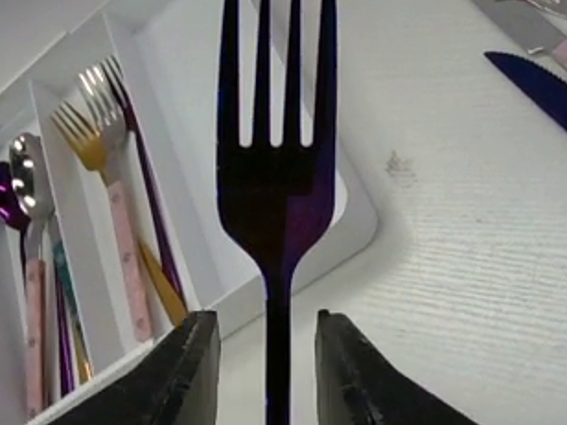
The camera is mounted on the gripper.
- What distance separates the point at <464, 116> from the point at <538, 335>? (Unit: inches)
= 4.7
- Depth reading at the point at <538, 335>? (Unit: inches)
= 12.7
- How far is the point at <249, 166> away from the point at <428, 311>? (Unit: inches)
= 9.0
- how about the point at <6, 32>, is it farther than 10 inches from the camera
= yep
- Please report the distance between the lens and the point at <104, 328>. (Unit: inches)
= 17.5
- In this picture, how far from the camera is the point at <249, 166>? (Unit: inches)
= 5.7
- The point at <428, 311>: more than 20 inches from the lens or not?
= nope
